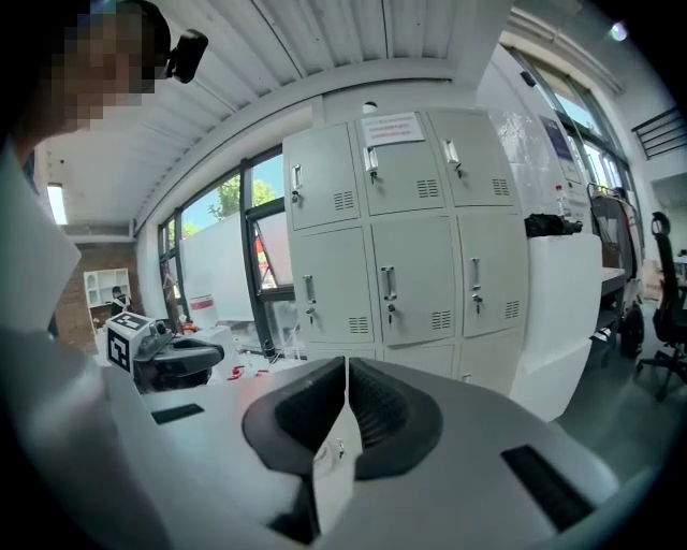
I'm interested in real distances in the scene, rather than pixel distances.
Q1. need distance the spot at pixel (212, 326) to the spot at pixel (324, 227)
A1. Around 1.452 m

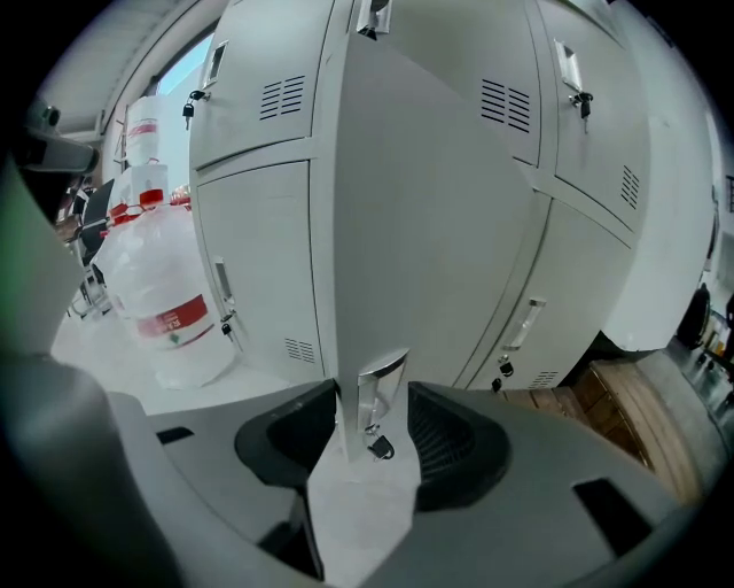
Q2. need distance the spot at pixel (299, 284) to the spot at pixel (299, 149)
A2. Around 0.205 m

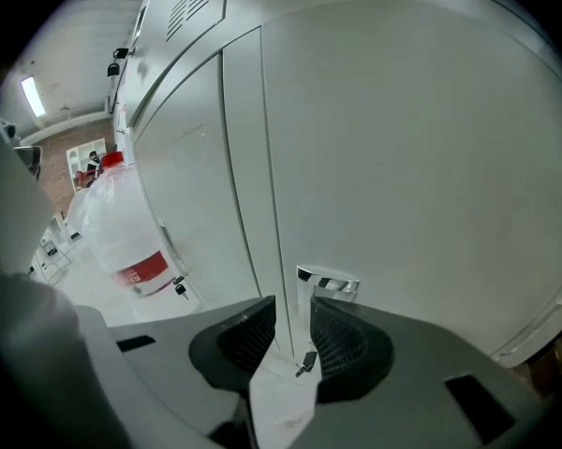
Q3. need distance the spot at pixel (190, 174) to the spot at pixel (352, 138)
A3. Around 0.154 m

